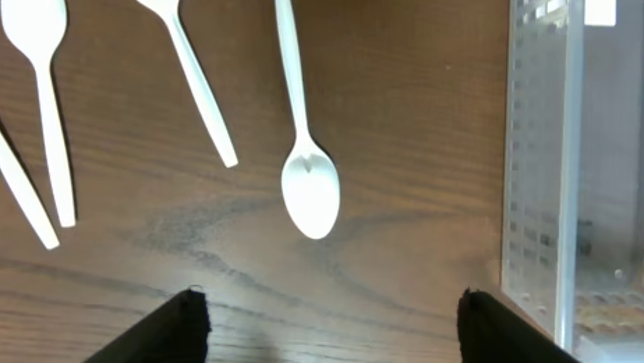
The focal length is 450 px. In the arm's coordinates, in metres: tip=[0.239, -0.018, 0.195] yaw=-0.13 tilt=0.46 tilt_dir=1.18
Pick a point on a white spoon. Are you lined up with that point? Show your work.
White spoon: at (311, 183)
Going straight down, the gripper lands at: (285, 201)
Gap right in the picture ≈ 0.017 m
Gap up in the picture ≈ 0.012 m
Picture right, in the arm's axes = (cos(yaw), sin(yaw)) = (cos(-0.13), sin(-0.13)) = (0.992, -0.130)
Picture up, in the arm's axes = (-sin(yaw), cos(yaw)) = (0.130, 0.992)
Move = gap right × picture right + gap up × picture up = 0.017 × (0.992, -0.130) + 0.012 × (0.130, 0.992) = (0.018, 0.010) m
Goal = tip + move = (0.239, -0.018) + (0.018, 0.010) = (0.257, -0.008) m
Length of the move = √(0.018² + 0.010²) = 0.021 m
Lined up (within 0.02 m)? 0.021 ≥ 0.02, so no
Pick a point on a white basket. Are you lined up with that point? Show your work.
White basket: at (636, 267)
Going straight down, the gripper lands at: (285, 201)
Gap right in the picture ≈ 0.253 m
Gap up in the picture ≈ -0.048 m
Picture right, in the arm's axes = (cos(yaw), sin(yaw)) = (cos(-0.13), sin(-0.13)) = (0.992, -0.130)
Picture up, in the arm's axes = (-sin(yaw), cos(yaw)) = (0.130, 0.992)
Move = gap right × picture right + gap up × picture up = 0.253 × (0.992, -0.130) + (-0.048) × (0.130, 0.992) = (0.245, -0.081) m
Goal = tip + move = (0.239, -0.018) + (0.245, -0.081) = (0.484, -0.099) m
Length of the move = √(0.245² + (-0.081)²) = 0.258 m
Lined up (within 0.02 m)? 0.258 ≥ 0.02, so no
